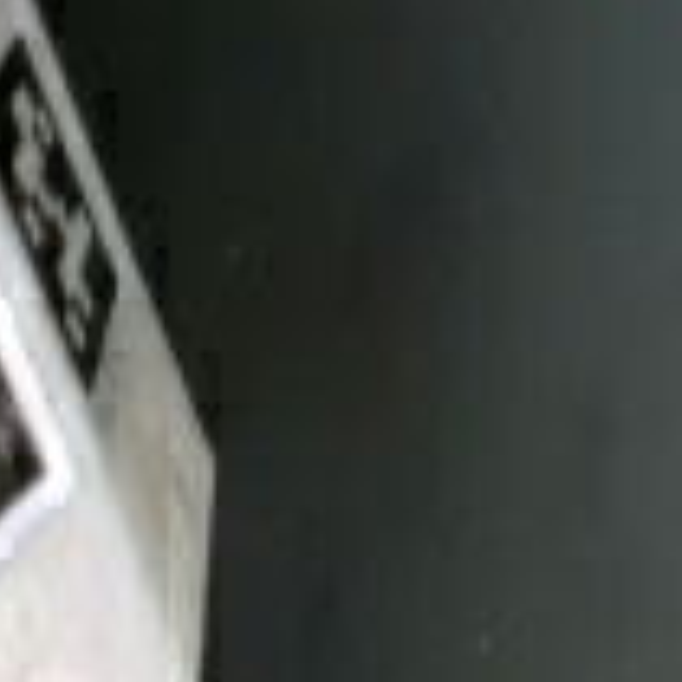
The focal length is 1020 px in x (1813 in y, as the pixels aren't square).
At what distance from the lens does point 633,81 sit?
0.124m

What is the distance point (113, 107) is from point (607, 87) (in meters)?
0.059

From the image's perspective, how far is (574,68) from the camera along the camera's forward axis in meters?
0.124

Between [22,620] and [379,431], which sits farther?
[379,431]

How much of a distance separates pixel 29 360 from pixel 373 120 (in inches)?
1.82

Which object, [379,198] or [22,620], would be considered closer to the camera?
[22,620]

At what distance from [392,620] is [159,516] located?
0.042m

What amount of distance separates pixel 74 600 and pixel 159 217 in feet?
0.110

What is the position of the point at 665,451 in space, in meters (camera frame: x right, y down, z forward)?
(0.042, 0.008, 0.135)

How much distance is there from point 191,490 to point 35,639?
2.3 cm

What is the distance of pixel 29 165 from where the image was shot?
10.2cm

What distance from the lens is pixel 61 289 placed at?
10.1cm

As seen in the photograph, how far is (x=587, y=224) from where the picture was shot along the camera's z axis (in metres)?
0.128

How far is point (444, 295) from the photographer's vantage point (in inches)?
5.08

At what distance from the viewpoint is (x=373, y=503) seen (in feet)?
0.443

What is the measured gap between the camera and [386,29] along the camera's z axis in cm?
12.2

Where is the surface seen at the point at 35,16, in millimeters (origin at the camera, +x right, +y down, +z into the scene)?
(-35, -21, 116)

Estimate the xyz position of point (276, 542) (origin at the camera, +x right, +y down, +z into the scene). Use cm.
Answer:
(-0.9, 1.5, 13.5)

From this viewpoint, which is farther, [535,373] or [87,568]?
[535,373]

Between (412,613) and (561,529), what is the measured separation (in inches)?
0.81

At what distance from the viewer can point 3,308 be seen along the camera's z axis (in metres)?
0.095
